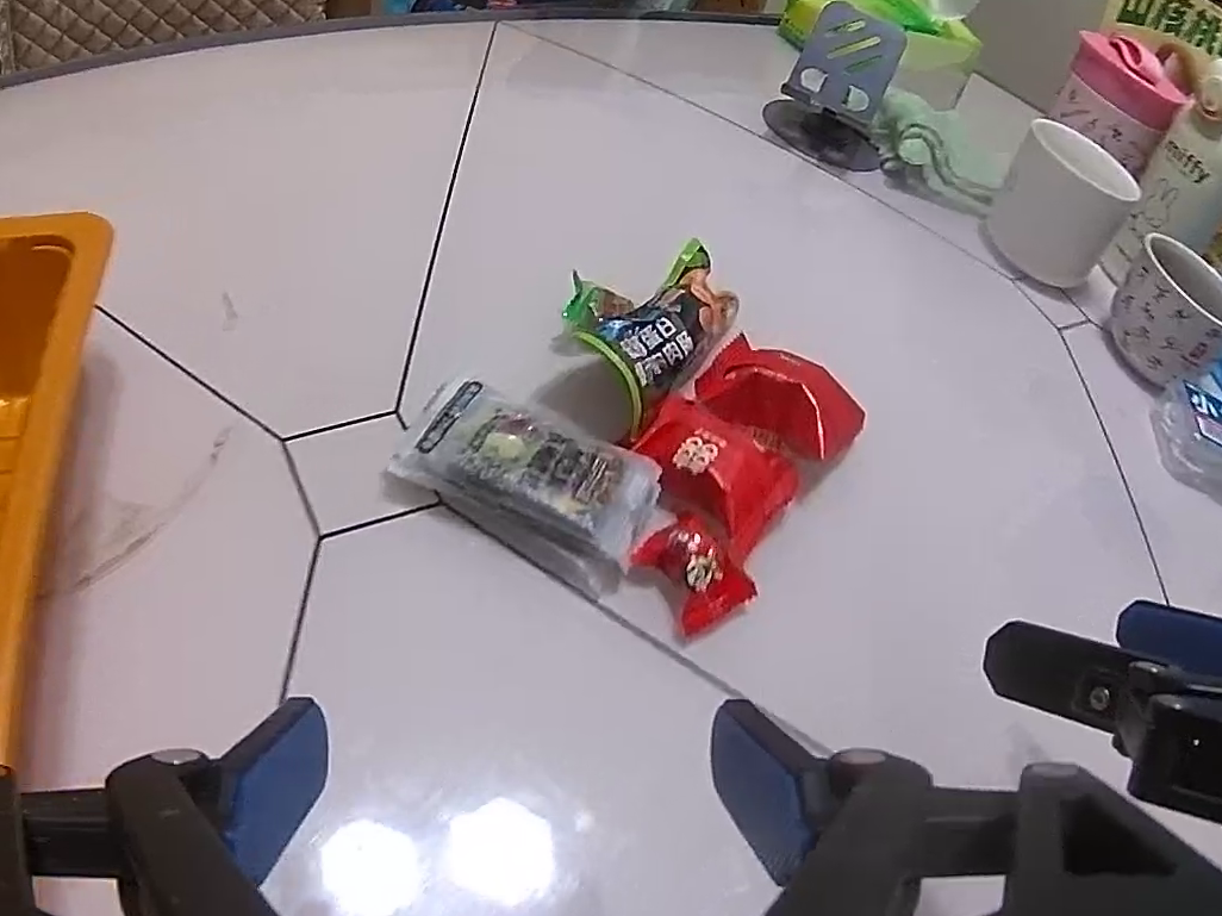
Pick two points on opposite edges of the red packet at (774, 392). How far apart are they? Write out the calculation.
True size ≈ 6.6 cm
Edges: (715, 357), (853, 440)
Size in pixels = √((853 - 715)² + (440 - 357)²) = 161 px
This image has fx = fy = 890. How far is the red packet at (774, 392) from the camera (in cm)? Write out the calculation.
Depth = focal length · true size / size in pixels = 890 · 6.6 / 161 = 36.5 cm
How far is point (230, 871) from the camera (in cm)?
7.5
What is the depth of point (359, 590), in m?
0.29
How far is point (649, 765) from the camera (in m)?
0.27
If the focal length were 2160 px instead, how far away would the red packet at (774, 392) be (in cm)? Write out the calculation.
Depth = focal length · true size / size in pixels = 2160 · 6.6 / 161 = 88.5 cm
